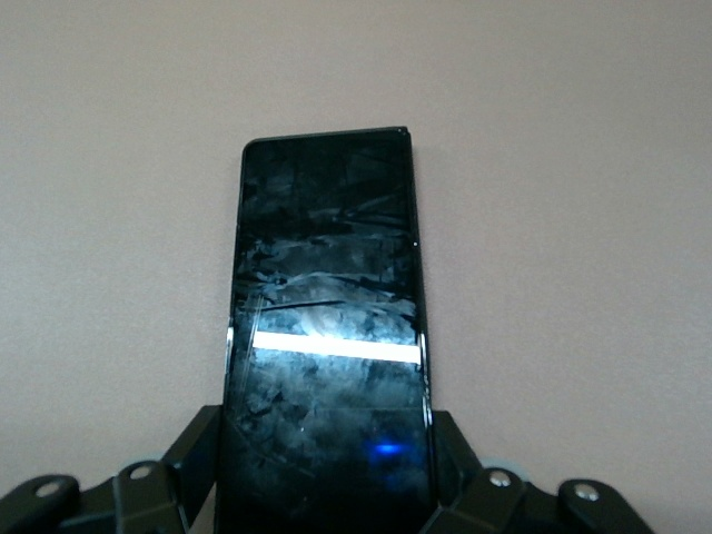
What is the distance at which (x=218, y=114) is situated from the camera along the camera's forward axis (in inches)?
8.13

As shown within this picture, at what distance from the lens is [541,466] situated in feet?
0.482

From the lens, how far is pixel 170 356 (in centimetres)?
16.9

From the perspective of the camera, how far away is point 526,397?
0.155 metres

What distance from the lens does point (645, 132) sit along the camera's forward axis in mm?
187

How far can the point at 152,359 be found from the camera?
169 mm

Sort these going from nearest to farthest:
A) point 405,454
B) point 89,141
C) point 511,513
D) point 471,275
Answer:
point 511,513 < point 405,454 < point 471,275 < point 89,141

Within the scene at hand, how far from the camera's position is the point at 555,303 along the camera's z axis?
165mm

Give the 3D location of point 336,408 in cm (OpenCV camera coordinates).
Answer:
(-0.8, 4.8, 14.6)

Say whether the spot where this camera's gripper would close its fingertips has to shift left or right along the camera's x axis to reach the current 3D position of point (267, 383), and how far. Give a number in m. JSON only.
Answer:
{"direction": "left", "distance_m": 0.021}

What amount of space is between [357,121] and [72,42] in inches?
6.49

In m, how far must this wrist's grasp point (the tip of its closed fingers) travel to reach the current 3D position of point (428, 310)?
0.058

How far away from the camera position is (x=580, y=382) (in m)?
0.155

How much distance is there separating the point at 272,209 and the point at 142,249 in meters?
0.062

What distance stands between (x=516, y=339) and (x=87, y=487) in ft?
0.547

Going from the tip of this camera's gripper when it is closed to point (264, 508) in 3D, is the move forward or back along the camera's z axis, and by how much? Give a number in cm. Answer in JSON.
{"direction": "back", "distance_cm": 2.6}

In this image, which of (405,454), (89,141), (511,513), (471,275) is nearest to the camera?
(511,513)

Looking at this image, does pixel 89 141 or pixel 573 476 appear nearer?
pixel 573 476

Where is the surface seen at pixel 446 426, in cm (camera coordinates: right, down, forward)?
(2.8, 5.0, 13.7)

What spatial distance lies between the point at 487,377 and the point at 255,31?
20.3cm

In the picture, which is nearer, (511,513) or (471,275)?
(511,513)

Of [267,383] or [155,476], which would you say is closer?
[155,476]

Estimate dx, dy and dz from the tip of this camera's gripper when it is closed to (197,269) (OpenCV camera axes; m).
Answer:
(-0.057, -0.059, 0.017)

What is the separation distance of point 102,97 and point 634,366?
0.267 m

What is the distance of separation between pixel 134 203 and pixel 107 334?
60mm

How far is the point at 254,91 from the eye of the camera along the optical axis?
0.209 meters

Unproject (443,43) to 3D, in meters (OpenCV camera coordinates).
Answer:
(0.042, -0.111, 0.211)
